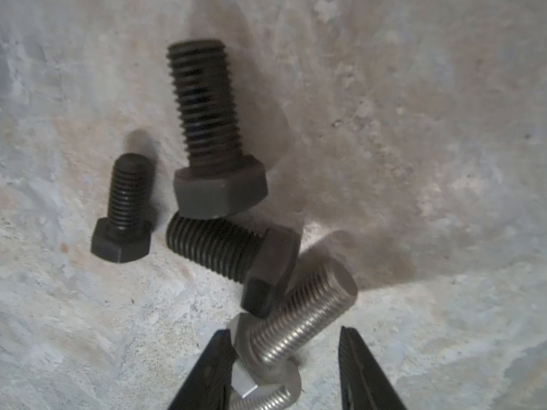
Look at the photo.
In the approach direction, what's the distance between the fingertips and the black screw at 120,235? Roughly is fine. Approximately 2 cm.
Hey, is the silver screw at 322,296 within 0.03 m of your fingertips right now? yep
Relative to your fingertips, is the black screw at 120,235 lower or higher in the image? The black screw at 120,235 is higher in the image.
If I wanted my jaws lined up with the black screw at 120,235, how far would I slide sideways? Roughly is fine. Maybe 5 cm to the left.
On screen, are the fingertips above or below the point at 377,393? The fingertips appear above the point at 377,393 in the 2D image.
